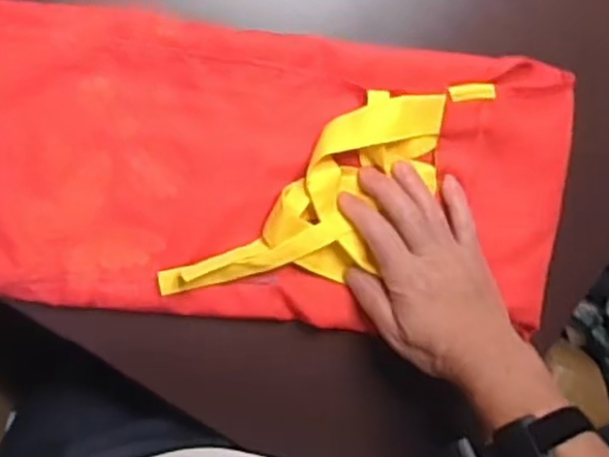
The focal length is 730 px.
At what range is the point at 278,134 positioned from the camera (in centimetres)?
58.4

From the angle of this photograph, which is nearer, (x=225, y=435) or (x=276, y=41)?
(x=276, y=41)

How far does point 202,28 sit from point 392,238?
8.69 inches

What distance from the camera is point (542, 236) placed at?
648 millimetres

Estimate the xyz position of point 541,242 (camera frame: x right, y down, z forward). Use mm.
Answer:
(198, 10, 649)

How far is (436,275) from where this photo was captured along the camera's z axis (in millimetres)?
578

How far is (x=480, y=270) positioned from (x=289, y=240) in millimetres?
151

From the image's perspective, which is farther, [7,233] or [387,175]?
[387,175]

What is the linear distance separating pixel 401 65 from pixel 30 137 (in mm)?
304

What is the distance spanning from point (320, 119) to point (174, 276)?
17.1cm

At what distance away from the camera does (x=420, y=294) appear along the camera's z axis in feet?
1.902

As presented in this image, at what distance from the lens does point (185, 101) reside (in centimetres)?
56.7

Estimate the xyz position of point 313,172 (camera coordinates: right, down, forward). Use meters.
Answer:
(0.006, -0.045, 0.589)

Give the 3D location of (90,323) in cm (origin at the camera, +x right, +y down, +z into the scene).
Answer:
(-17.4, 7.7, 58.8)

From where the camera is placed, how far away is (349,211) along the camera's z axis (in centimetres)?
60.3

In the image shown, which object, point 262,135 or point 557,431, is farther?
point 262,135

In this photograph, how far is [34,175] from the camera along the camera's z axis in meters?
0.553

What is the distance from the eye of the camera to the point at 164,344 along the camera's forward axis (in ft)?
2.000

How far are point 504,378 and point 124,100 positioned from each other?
0.348 metres

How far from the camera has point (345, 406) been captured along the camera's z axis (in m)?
0.652

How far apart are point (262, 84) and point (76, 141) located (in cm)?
15.3
